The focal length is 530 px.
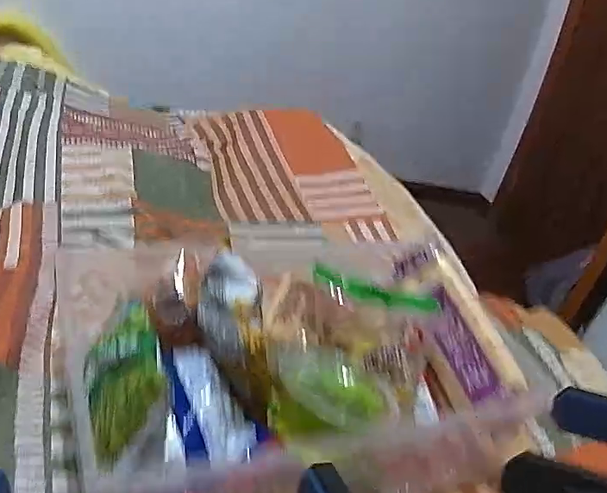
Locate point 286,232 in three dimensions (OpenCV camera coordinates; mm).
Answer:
(-20, -17, 630)

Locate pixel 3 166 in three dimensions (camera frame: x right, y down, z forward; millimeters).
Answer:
(-340, -105, 542)

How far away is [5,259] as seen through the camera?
434 mm

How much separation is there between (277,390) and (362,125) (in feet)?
6.330

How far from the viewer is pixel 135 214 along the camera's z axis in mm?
536

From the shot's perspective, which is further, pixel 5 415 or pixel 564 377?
pixel 564 377

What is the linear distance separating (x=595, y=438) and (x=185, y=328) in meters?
0.205

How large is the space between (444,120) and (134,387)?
2230 millimetres

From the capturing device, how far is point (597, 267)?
1.323 m

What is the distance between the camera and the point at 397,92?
2.034 m

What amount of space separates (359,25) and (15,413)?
182.0cm

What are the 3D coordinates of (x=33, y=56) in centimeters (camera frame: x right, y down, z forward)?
(-42.2, -33.7, 76.5)

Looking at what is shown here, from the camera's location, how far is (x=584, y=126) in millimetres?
2012

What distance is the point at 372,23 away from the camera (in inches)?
71.26

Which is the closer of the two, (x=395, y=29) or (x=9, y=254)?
(x=9, y=254)

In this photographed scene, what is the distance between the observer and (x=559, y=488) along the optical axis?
12.5 cm

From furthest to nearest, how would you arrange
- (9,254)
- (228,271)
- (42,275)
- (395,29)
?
1. (395,29)
2. (9,254)
3. (42,275)
4. (228,271)

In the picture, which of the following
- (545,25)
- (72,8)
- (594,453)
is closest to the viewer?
(594,453)

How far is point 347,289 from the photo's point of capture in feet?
0.892

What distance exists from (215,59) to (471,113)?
119.9cm

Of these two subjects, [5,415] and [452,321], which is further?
[452,321]

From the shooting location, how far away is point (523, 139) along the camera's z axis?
7.593ft

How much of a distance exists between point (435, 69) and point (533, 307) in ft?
3.198
